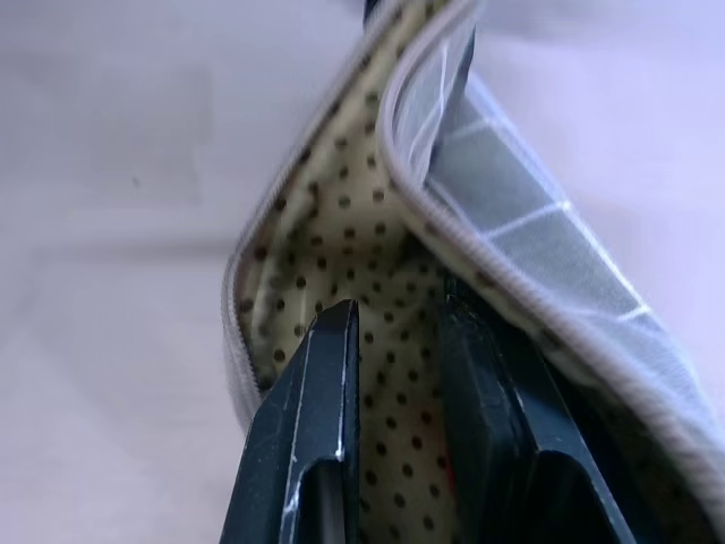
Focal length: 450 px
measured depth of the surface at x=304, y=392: 2.6in
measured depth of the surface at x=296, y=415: 2.5in
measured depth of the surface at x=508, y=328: 2.7in
